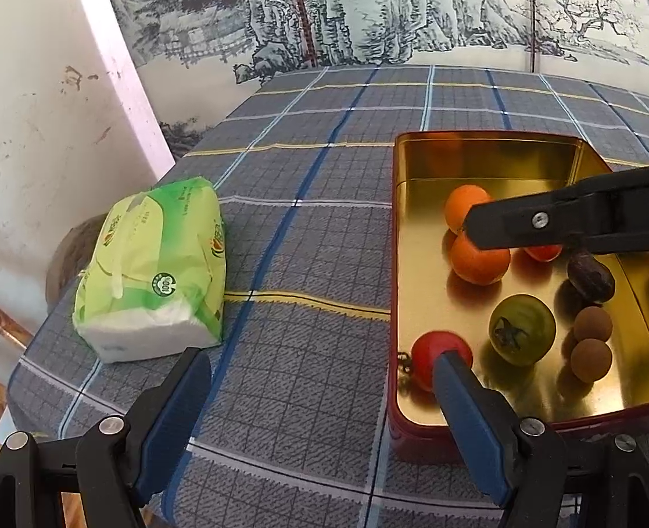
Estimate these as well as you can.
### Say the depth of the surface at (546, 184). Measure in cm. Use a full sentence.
The surface at (546, 184) lies at roughly 27.4 centimeters from the camera.

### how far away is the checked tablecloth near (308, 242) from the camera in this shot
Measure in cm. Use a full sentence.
The camera depth at the checked tablecloth near (308, 242) is 27.6 centimeters.

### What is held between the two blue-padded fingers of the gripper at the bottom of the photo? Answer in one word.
Nothing

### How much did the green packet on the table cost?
The photo doesn't show what the packet cost, so I can't tell.

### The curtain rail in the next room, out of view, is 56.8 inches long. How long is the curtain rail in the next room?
56.8 inches

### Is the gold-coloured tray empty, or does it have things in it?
It has things in it

